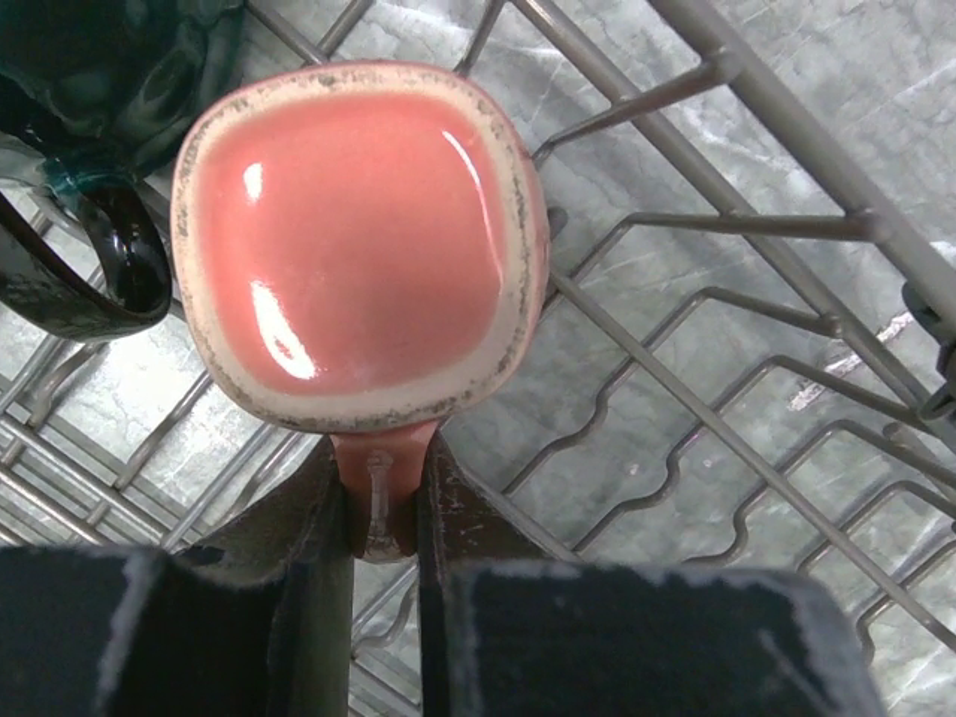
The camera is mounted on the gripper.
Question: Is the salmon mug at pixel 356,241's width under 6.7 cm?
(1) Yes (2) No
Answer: (1)

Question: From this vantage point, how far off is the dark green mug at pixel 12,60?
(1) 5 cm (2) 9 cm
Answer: (2)

